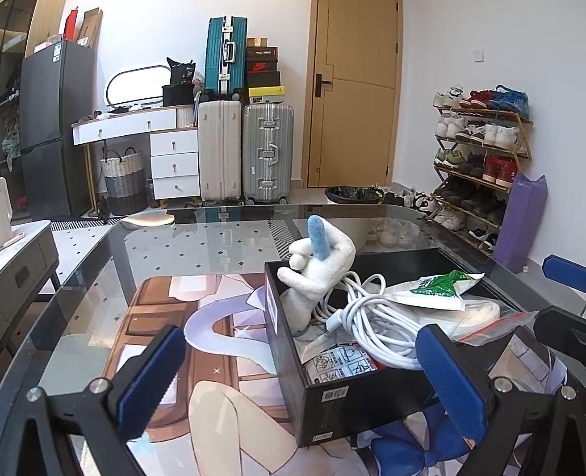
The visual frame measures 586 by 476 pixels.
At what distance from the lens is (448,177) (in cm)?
178.4

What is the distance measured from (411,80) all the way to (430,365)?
2.742m

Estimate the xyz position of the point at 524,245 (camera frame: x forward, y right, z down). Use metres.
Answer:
(1.127, 1.286, 0.029)

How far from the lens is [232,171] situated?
1842 mm

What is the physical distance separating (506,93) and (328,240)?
1690 mm

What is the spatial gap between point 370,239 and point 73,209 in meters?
2.180

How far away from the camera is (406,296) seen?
173 millimetres

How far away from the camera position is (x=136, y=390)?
0.062 metres

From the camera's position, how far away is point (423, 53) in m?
1.843

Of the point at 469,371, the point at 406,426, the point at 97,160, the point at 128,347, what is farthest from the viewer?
the point at 97,160

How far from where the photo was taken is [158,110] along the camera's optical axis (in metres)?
1.552

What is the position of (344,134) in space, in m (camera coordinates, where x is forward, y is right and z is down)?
(2.381, 0.465, -0.961)

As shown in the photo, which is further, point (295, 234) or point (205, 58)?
point (205, 58)

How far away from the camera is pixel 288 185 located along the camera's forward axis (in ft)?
6.499

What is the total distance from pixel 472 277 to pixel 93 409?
252mm

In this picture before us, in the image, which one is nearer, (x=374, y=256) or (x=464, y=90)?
(x=374, y=256)

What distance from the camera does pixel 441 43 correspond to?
1.604m
